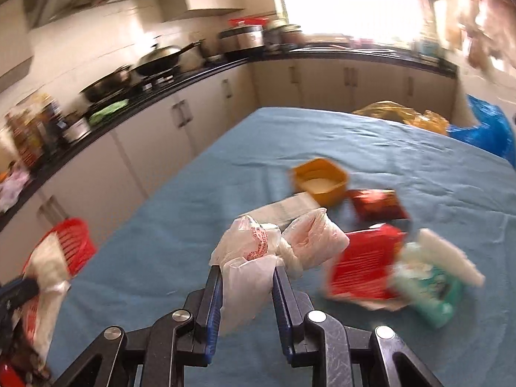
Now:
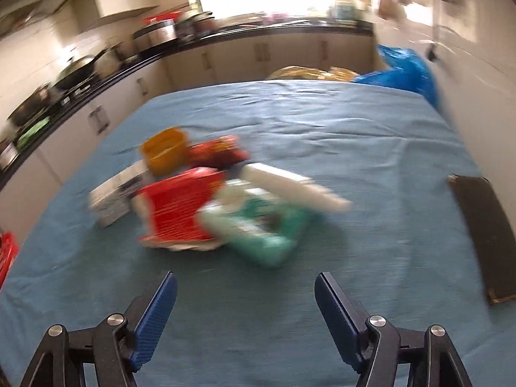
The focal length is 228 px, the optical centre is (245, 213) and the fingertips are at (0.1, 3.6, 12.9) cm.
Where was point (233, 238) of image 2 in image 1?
[418, 302]
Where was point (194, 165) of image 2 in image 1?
[365, 214]
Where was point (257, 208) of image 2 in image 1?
[436, 277]
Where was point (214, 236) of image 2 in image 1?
[399, 297]
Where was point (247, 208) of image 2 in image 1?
[432, 276]
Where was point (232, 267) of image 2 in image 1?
[407, 326]
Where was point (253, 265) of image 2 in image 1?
[421, 324]
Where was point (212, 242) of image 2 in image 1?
[396, 303]
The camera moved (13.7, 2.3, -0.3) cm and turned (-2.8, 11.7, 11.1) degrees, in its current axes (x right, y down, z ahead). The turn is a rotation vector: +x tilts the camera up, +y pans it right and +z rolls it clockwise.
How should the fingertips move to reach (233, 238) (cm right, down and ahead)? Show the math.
Same point in image 1: (418, 302)
Lens distortion: too large to triangulate
Depth by eye ≈ 17.7 cm
Right of the camera = (x − centre x) × depth ÷ focal length = (233 − 245) × 17.7 ÷ 228 = -0.9 cm
Down from the camera = (y − centre y) × depth ÷ focal length = (238 − 213) × 17.7 ÷ 228 = 1.9 cm
From the fingertips = (right, down, depth) − fingertips = (-0.9, 1.9, 17.7) − (0.1, 3.6, 12.9) = (-1.0, -1.7, 4.8) cm
Between the fingers? no
